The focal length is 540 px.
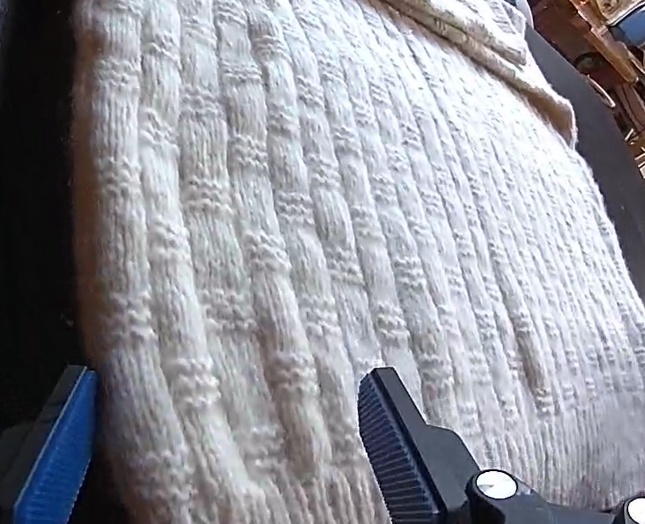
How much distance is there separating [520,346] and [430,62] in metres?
0.178

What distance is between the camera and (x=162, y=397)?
0.120 metres

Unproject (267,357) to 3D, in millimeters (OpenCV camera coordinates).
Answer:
(-14, 26, 145)

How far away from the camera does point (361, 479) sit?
0.147 metres

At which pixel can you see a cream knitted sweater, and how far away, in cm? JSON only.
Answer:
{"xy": [317, 161], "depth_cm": 19.3}

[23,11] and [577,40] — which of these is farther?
[577,40]

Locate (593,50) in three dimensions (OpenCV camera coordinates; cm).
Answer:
(84.8, -61.0, 141.3)

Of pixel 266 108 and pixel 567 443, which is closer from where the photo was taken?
pixel 266 108

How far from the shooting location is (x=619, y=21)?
165.0cm

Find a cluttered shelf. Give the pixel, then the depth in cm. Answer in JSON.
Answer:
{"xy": [599, 3], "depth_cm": 141.4}

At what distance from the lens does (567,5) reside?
1.093 meters

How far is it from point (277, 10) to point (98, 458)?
0.193 metres

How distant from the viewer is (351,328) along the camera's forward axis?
0.558 feet

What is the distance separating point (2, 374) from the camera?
0.395 ft

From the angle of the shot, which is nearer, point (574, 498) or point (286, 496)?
point (286, 496)

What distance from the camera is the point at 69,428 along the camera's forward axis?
0.307 feet

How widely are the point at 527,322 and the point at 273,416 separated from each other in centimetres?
15.5

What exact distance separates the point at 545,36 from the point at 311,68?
1.220m

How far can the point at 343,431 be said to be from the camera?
149 millimetres
